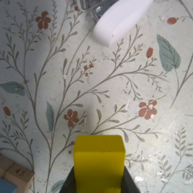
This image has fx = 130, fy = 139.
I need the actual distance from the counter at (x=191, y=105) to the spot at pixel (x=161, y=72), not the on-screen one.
0.041 meters.
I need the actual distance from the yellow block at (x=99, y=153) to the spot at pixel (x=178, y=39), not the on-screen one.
0.114 meters.
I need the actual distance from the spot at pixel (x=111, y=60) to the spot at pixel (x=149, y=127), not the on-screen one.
0.071 meters.
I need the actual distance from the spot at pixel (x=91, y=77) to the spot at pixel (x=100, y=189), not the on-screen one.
0.085 meters.
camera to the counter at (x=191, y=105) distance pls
0.118 meters.
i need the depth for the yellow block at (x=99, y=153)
0.072 meters.
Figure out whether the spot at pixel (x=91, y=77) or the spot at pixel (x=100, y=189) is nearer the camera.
The spot at pixel (x=100, y=189).
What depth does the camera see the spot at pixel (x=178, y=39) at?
0.114 meters.
